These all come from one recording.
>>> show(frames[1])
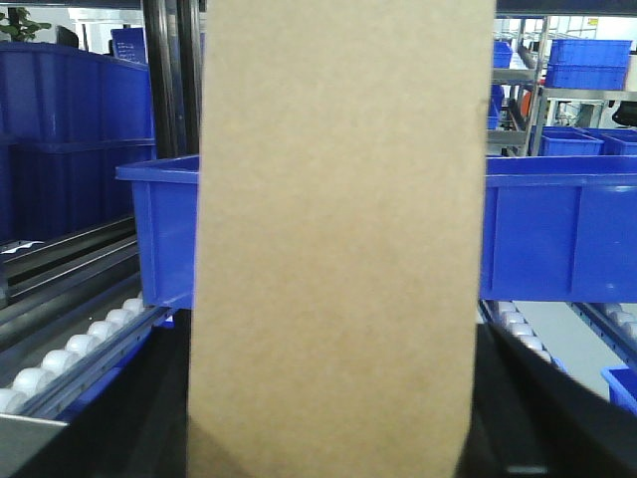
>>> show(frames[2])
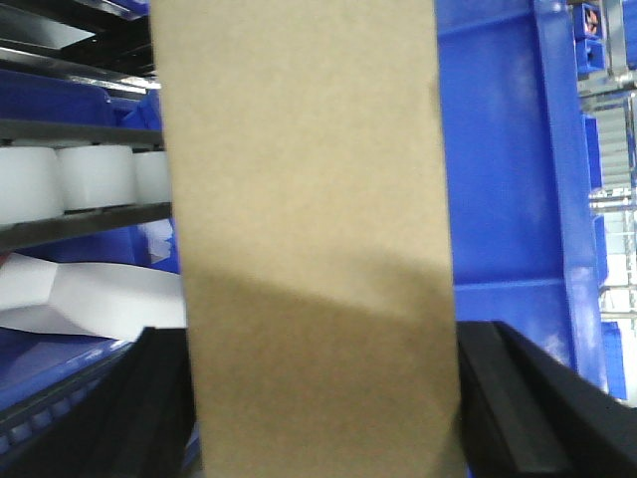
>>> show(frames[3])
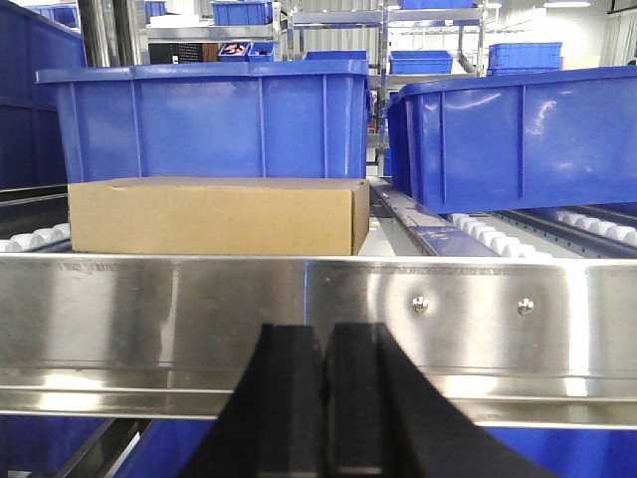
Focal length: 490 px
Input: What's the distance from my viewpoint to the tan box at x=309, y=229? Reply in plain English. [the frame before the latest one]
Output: It's roughly 87 millimeters from the lens.
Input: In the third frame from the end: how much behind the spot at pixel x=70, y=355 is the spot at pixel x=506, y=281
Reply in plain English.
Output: Around 154 millimeters deeper.
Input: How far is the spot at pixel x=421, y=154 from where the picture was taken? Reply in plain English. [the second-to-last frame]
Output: Depth: 86 millimeters.
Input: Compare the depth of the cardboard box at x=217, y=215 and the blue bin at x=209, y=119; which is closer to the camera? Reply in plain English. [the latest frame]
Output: The closer one is the cardboard box.
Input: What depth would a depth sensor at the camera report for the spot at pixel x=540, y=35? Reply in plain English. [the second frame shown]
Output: The camera is 245 millimeters from the spot at pixel x=540, y=35.
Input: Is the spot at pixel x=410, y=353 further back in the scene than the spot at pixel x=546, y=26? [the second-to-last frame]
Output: Nope
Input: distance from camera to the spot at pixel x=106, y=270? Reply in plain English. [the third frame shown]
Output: Roughly 287 millimeters.
